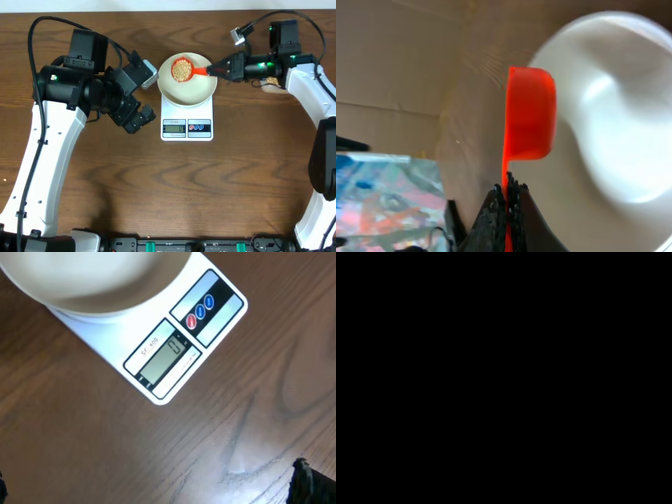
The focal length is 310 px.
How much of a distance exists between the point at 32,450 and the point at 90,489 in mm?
73

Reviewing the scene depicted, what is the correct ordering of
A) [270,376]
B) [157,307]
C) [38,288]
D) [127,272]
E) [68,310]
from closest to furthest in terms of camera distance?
1. [68,310]
2. [38,288]
3. [127,272]
4. [157,307]
5. [270,376]

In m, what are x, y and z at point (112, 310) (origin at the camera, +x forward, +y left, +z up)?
(0.276, 0.051, 0.062)

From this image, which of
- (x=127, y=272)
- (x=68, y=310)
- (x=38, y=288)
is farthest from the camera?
(x=127, y=272)

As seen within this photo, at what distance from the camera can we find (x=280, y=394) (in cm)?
35.3

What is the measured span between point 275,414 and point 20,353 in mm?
286

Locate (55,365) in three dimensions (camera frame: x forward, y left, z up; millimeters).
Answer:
(317, 119, 13)

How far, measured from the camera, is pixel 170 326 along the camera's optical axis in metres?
0.319

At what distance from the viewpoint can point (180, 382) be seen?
0.321 m

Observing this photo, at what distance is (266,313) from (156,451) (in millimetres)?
198

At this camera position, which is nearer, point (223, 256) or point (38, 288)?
point (38, 288)

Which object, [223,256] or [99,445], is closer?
[99,445]

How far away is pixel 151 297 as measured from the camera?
233 mm

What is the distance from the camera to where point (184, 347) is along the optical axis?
32.3 cm

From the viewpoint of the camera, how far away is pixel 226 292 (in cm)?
33.3

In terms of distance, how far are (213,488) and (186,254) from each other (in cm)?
23.8

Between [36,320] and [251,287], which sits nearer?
[36,320]

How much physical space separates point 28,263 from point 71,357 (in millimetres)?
101

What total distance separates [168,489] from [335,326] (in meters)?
0.268

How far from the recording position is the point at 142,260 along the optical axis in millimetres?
296

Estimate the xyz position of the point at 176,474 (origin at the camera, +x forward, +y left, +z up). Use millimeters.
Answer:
(329, -8, -103)

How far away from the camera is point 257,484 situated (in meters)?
0.342

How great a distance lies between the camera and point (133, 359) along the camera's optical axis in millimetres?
310
